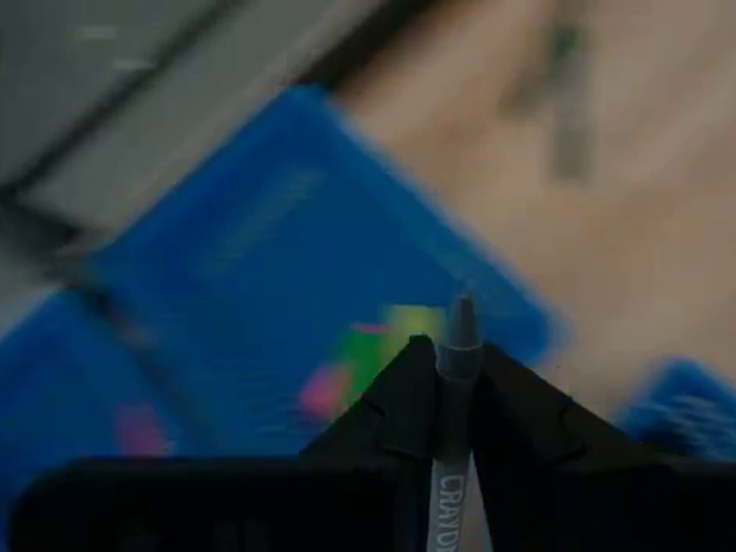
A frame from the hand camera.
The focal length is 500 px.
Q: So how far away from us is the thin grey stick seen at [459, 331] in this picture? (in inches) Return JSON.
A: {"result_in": 3.5}
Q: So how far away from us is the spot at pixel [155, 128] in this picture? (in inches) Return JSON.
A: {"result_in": 54.1}
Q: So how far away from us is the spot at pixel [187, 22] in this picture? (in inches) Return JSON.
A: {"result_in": 56.8}
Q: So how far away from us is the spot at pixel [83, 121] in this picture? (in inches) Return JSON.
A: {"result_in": 56.4}
